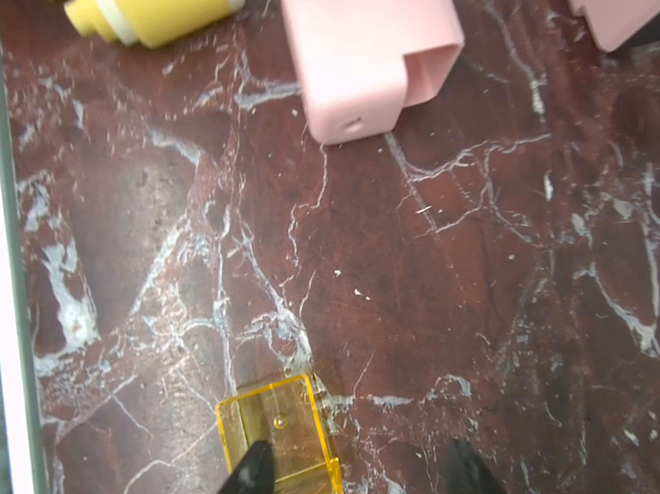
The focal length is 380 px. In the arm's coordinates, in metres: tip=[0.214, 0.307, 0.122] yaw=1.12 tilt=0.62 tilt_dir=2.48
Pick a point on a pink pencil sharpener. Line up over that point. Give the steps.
Pink pencil sharpener: at (373, 27)
Where the gripper would land: (328, 375)
Offset right in the image ≈ 0.013 m
Offset up in the image ≈ 0.152 m
Image right, in the arm's axes = (cos(yaw), sin(yaw)) = (cos(1.12), sin(1.12)) = (0.436, 0.900)
Image up, in the arm's axes = (-sin(yaw), cos(yaw)) = (-0.900, 0.436)
Move = offset right * image right + offset up * image up = 0.013 * (0.436, 0.900) + 0.152 * (-0.900, 0.436) = (-0.131, 0.078) m
New position = tip + move = (0.214, 0.307) + (-0.131, 0.078) = (0.083, 0.385) m
Length of the move = sqrt((-0.131)^2 + 0.078^2) = 0.152 m
Already lined up (within 0.02 m)? 0.152 >= 0.02, so no
